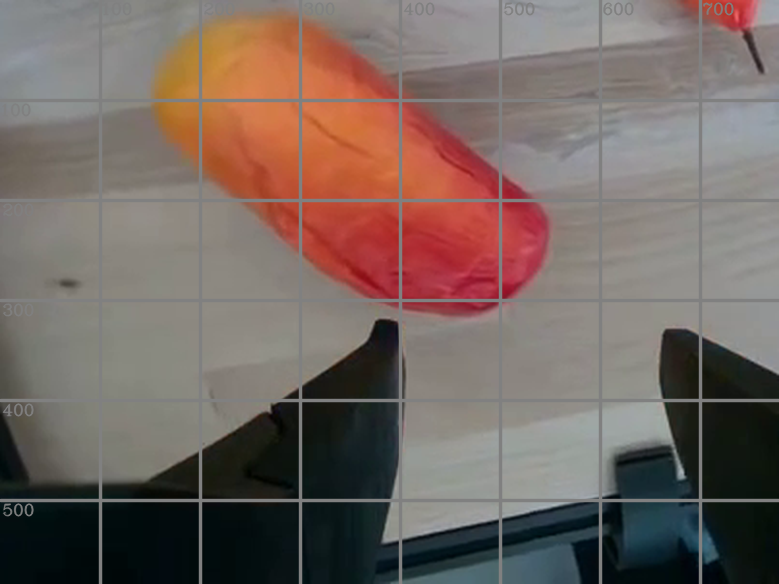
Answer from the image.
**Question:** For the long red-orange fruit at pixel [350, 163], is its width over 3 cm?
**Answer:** yes

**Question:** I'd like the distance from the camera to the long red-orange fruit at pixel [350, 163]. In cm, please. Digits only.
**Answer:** 15.1

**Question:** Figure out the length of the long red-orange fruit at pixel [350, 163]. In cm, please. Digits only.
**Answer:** 10.6

